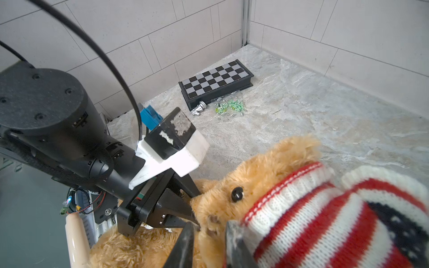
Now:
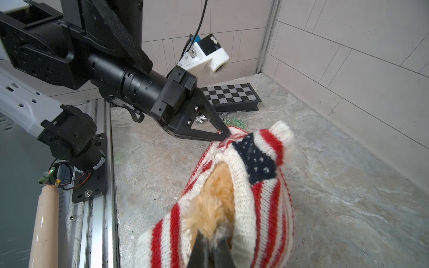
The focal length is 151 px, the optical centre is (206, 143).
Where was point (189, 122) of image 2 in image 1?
moved
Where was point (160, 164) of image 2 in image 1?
hidden
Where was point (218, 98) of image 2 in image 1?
[209, 85]
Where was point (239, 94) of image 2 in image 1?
[230, 74]
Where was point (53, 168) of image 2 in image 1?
[70, 197]
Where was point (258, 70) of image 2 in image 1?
[244, 41]
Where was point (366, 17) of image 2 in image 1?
out of view
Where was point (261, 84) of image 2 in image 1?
[250, 56]
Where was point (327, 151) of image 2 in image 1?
[331, 110]
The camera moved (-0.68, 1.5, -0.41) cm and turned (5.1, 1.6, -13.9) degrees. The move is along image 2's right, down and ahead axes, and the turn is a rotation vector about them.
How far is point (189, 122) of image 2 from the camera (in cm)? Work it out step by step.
In image 1: it moved, so can't triangulate
Estimated depth ~ 20.1 cm
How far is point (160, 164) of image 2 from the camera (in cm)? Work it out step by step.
In image 1: hidden, so can't triangulate
Estimated depth ~ 42.1 cm
